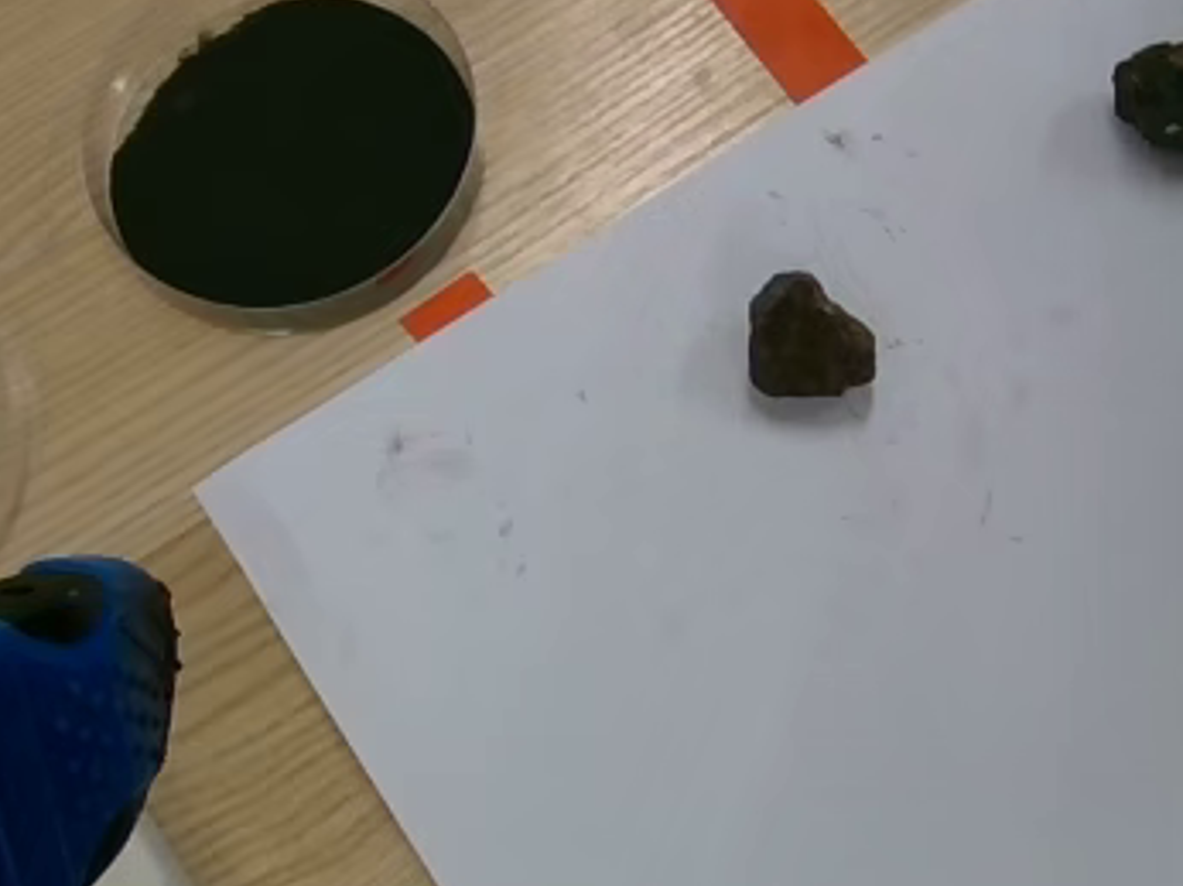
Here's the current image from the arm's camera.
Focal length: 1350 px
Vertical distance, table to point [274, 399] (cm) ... 0
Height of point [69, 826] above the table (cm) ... 18
